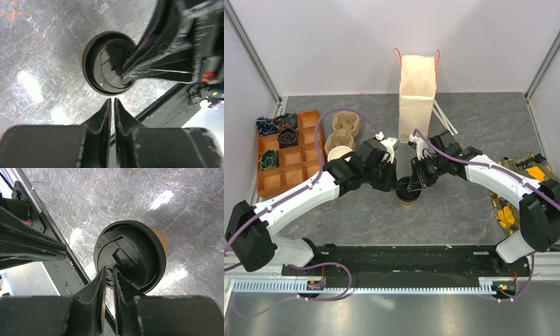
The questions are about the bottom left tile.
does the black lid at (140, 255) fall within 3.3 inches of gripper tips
Yes
